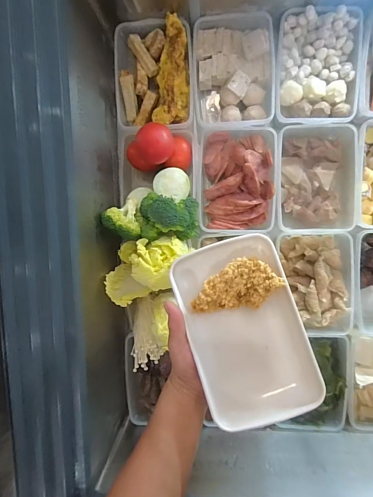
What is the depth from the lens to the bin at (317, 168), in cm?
53.3
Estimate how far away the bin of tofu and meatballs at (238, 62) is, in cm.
52.7
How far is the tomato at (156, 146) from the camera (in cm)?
50.1
